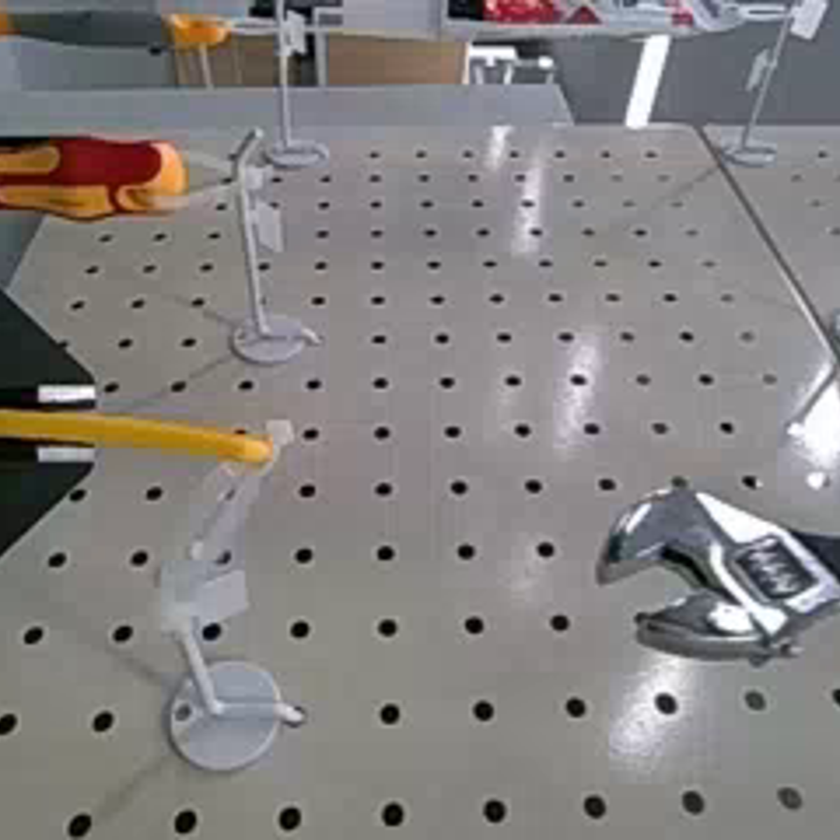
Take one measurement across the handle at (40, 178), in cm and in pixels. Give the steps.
Real span ≈ 2.3 cm
Endpoints: (40, 145), (40, 208)
Span in the image = 208 − 145 = 63 px
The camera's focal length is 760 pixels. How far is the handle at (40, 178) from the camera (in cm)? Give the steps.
Distance = focal length × real span / span in the image = 760 × 2.3 / 63 = 27.7 cm
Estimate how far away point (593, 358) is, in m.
0.341
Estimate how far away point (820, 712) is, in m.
0.234
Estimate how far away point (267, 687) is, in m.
0.232
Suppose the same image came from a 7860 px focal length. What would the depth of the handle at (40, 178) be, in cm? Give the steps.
Distance = focal length × real span / span in the image = 7860 × 2.3 / 63 = 287.0 cm
